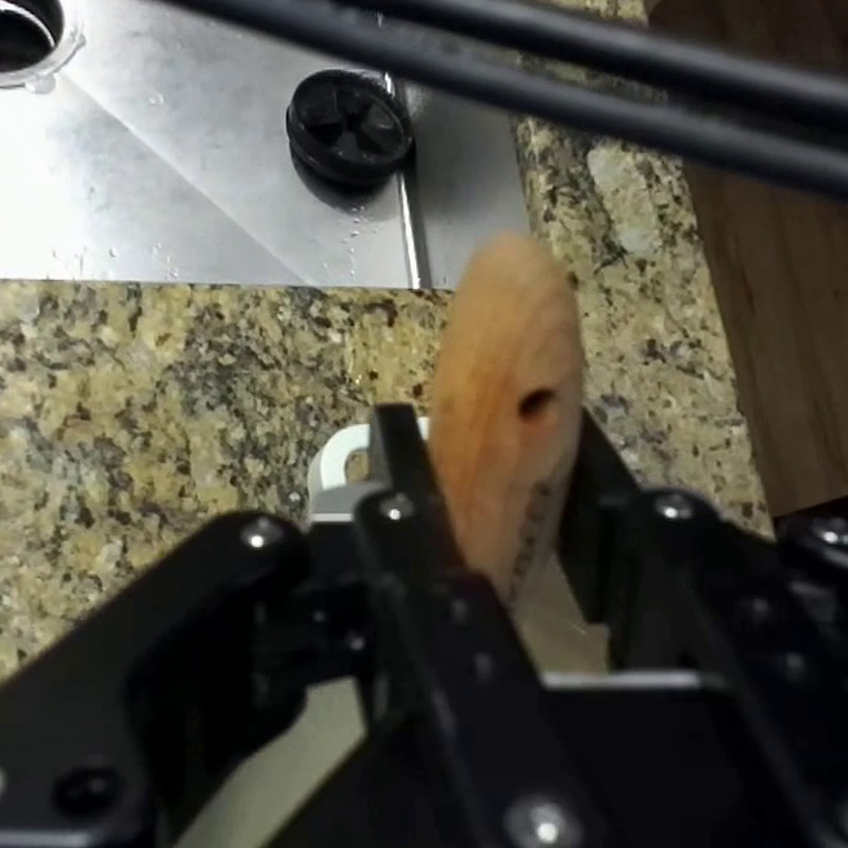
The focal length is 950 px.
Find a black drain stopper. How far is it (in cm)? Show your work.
Position in the image: (346, 117)
Edges: (297, 86), (396, 170)
Size in pixels = √((396 − 297)² + (170 − 86)²) = 130 px
Actual size ≈ 8.6 cm
Depth = focal length × actual size ÷ size in pixels = 950 × 8.6 ÷ 130 = 62.8 cm
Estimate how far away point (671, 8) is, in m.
1.788
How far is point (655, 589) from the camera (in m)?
0.110
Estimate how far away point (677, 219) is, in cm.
49.6
